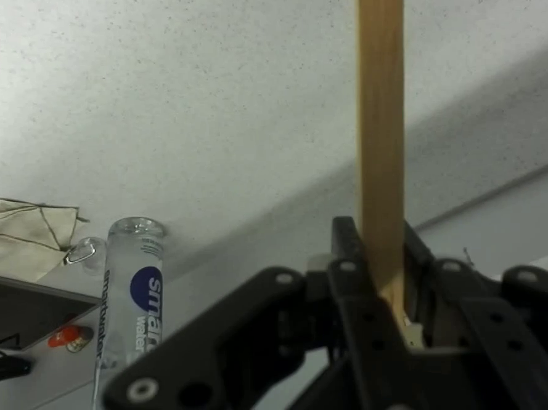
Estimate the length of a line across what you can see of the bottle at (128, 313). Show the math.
True size ≈ 7.0 cm
Edge pixels: (101, 311), (162, 317)
Size in the image = √((162 - 101)² + (317 - 311)²) = 61 px
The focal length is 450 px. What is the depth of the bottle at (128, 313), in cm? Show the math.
Depth = focal length · true size / size in the image = 450 · 7.0 / 61 = 51.6 cm
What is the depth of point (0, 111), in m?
0.435
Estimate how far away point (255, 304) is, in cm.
10.9
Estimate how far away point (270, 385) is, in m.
0.116
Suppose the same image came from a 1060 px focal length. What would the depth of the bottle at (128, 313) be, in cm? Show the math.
Depth = focal length · true size / size in the image = 1060 · 7.0 / 61 = 121.6 cm
